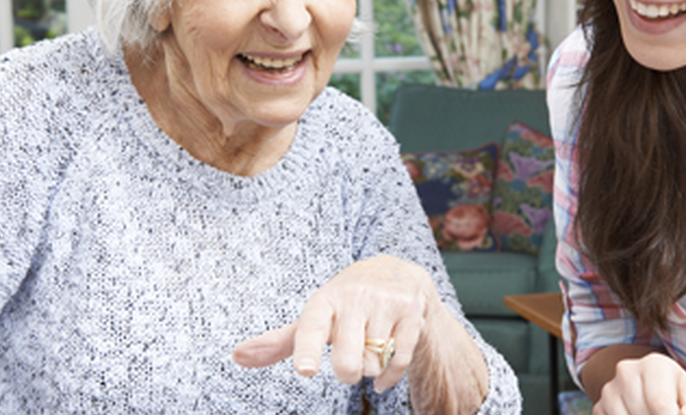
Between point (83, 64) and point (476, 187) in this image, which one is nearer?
point (83, 64)

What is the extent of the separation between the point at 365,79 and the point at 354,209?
3646mm

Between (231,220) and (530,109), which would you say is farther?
(530,109)

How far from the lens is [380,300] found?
773 mm

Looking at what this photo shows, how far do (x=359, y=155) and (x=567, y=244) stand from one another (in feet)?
0.79

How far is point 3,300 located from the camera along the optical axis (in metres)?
1.00

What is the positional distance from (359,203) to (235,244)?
15cm

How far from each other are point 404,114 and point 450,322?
327 centimetres

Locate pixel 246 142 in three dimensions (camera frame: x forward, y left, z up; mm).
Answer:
(1075, 93, 63)

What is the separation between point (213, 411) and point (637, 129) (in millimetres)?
490

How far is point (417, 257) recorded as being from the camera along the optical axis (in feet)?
3.48

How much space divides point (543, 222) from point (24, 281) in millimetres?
2762

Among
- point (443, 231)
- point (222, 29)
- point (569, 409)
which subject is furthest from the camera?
point (443, 231)

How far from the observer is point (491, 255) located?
3602 millimetres

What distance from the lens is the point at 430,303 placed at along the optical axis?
850 millimetres

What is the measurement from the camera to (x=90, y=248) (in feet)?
3.29

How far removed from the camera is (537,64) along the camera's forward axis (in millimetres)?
4668

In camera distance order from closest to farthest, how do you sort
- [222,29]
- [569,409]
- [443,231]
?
1. [222,29]
2. [569,409]
3. [443,231]

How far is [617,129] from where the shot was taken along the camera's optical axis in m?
1.09

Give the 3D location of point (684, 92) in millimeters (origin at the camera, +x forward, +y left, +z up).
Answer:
(1097, -350, 117)

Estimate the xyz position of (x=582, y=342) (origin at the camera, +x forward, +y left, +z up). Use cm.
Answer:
(116, -25, -14)

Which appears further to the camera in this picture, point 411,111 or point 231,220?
point 411,111

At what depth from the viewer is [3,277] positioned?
99 cm
